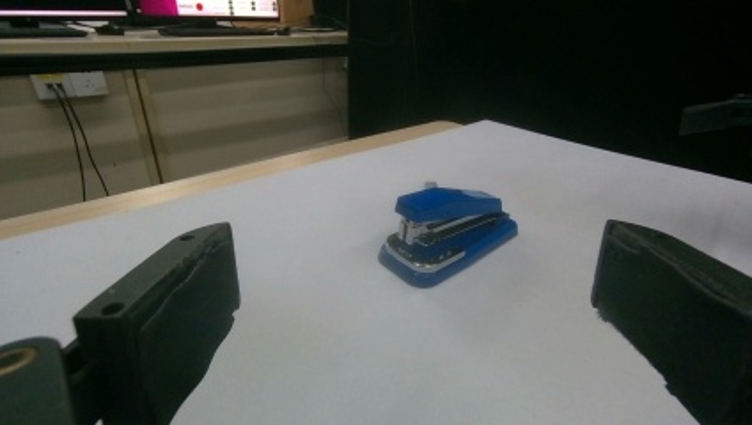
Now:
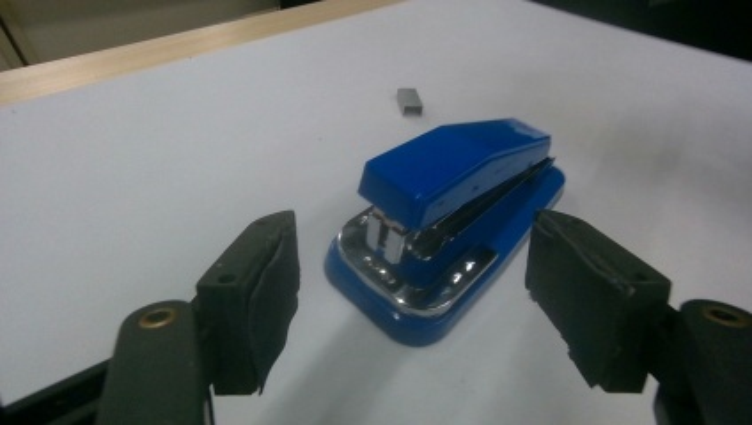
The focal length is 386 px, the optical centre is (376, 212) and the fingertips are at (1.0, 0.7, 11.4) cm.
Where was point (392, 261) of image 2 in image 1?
[409, 243]
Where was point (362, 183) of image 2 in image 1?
[396, 206]
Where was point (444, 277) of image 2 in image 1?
[436, 257]
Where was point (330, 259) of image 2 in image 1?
[382, 252]
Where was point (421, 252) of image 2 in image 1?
[423, 242]
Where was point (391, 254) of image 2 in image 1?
[408, 239]
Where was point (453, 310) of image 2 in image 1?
[441, 272]
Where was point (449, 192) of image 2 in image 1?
[433, 209]
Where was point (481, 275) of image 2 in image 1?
[457, 259]
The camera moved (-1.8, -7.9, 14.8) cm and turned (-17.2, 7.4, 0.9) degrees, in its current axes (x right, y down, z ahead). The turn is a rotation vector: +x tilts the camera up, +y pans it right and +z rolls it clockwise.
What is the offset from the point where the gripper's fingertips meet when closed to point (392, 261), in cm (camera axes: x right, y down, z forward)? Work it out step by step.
Match in image 1: (409, 243)
Lens distortion: small
With the camera's turn undone = (409, 243) rotated by (17.2, -7.4, -0.9) degrees = (358, 125)
Parallax in y = 125 − 261 = -136 px
Pixels from centre = 125 − 212 = -87 px
Depth = (focal length × move down − pixels from centre × move ahead) / parallax = (386 × (-7.9) − (-87) × 14.8) / (-136) = (-3049.4 − (-1287.6)) / (-136) = -1761.8 / (-136) = 13.0 cm
Right of the camera = (x − centre x) × depth / focal length = (392 − 376) × 13.0 / 386 = 0.5 cm
Down from the camera = (y − centre y) × depth / focal length = (261 − 212) × 13.0 / 386 = 1.7 cm
From the fingertips = (right, down, depth) − fingertips = (0.5, 1.7, 13.0) − (1.0, 0.7, 11.4) = (-0.5, 1.0, 1.6) cm
Between the fingers? maybe
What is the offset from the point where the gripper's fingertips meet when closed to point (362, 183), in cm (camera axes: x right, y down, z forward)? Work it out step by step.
Match in image 1: (396, 206)
Lens distortion: small
With the camera's turn undone = (396, 206) rotated by (17.2, -7.4, -0.9) degrees = (344, 86)
Parallax in y = 86 − 183 = -97 px
Pixels from centre = 86 − 212 = -126 px
Depth = (focal length × move down − pixels from centre × move ahead) / parallax = (386 × (-7.9) − (-126) × 14.8) / (-97) = (-3049.4 − (-1864.8)) / (-97) = -1184.6 / (-97) = 12.2 cm
Right of the camera = (x − centre x) × depth / focal length = (362 − 376) × 12.2 / 386 = -0.4 cm
Down from the camera = (y − centre y) × depth / focal length = (183 − 212) × 12.2 / 386 = -0.9 cm
From the fingertips = (right, down, depth) − fingertips = (-0.4, -0.9, 12.2) − (1.0, 0.7, 11.4) = (-1.4, -1.6, 0.8) cm
Between the fingers? maybe
